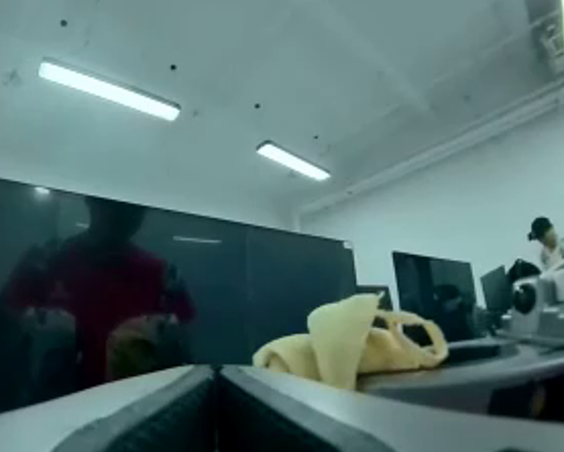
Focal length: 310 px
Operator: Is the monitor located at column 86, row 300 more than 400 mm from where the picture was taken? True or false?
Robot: false
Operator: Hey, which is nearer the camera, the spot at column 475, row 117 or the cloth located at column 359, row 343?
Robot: The cloth located at column 359, row 343 is nearer the lens.
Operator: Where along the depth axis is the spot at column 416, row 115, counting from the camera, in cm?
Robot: Around 389.5 cm.
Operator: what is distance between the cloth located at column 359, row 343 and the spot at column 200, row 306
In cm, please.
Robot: Around 24.3 cm, point to point.
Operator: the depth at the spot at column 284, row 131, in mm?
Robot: The camera is 3852 mm from the spot at column 284, row 131.
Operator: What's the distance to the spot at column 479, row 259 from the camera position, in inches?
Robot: About 137.9 in.
